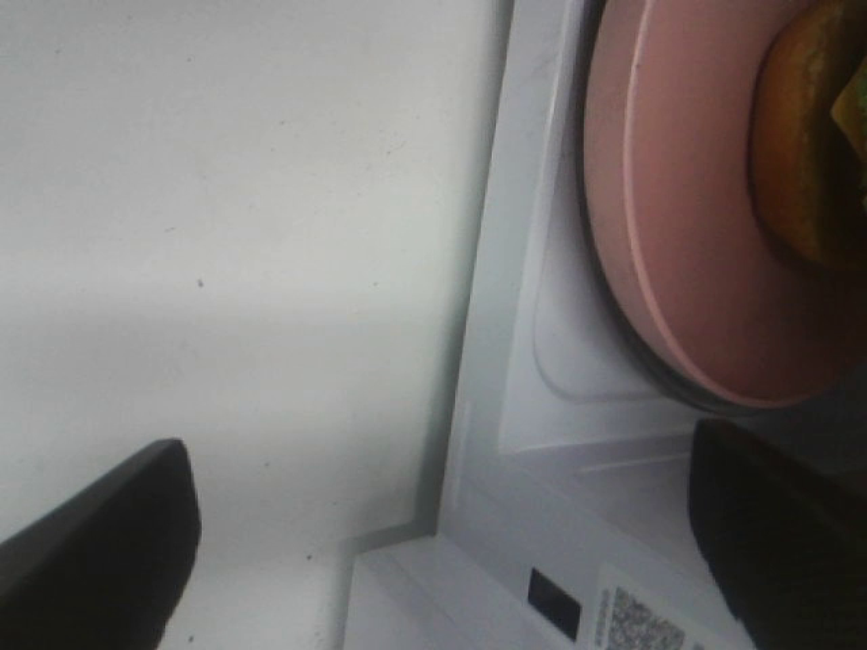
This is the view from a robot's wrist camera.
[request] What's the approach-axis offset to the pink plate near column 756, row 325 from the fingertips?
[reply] 0.150 meters
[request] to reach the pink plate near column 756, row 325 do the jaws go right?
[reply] Yes
